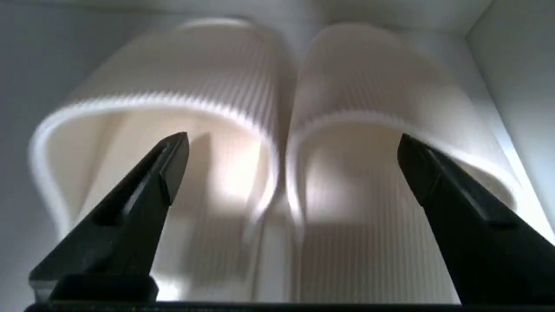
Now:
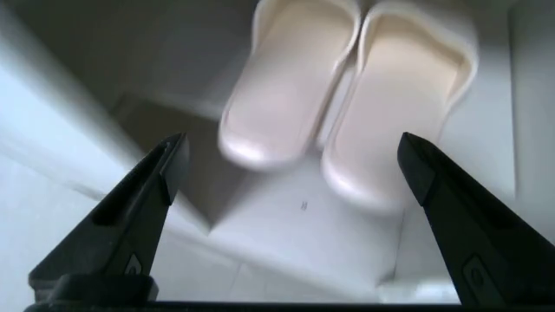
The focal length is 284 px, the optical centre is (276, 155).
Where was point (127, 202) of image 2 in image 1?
on the gripper
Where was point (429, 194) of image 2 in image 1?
on the gripper
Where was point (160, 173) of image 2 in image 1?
on the gripper
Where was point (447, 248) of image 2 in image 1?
on the gripper
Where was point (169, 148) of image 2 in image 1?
on the gripper
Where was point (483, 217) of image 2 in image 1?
on the gripper
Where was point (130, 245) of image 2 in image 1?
on the gripper
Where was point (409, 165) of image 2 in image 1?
on the gripper
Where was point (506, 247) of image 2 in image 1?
on the gripper
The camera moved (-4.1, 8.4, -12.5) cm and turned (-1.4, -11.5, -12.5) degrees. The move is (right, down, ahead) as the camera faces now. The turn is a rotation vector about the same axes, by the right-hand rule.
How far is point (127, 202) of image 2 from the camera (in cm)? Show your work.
Same point in image 1: it moves with the camera, so can't triangulate
Estimated depth: about 8.3 cm
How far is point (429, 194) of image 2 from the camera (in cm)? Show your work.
Same point in image 1: it moves with the camera, so can't triangulate
Estimated depth: about 10.0 cm
